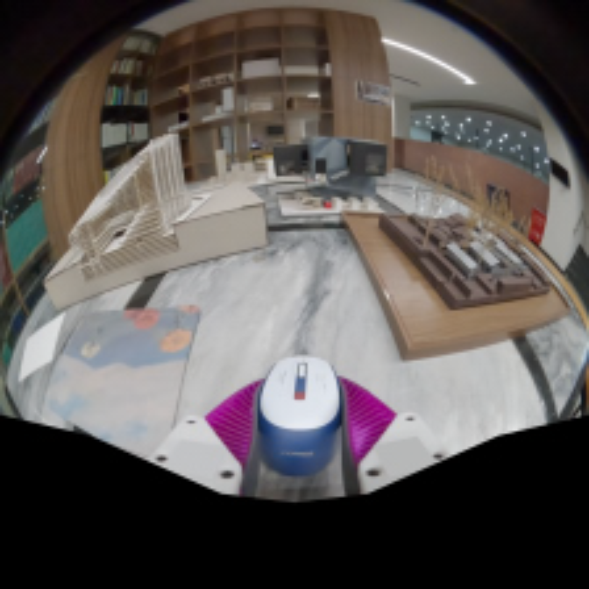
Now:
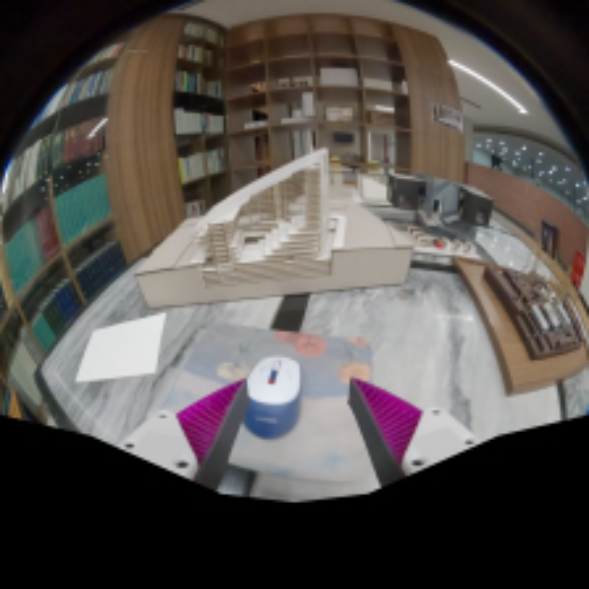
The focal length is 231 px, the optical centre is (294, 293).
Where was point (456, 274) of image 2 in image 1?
[342, 229]
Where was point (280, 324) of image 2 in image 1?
[132, 304]
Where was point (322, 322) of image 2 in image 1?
[165, 295]
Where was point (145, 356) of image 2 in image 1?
[47, 349]
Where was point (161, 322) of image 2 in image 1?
[61, 319]
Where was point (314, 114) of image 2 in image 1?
[233, 108]
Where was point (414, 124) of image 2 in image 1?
[336, 105]
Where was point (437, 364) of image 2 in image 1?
[279, 324]
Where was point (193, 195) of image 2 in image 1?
hidden
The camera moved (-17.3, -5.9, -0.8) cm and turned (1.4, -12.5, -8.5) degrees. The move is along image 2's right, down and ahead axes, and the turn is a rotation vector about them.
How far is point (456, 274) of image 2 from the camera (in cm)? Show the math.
Match in image 1: (342, 229)
Lens distortion: too large to triangulate
Depth ≈ 47.4 cm
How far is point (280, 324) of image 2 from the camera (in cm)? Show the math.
Match in image 1: (132, 304)
Lens distortion: too large to triangulate
Depth ≈ 37.0 cm
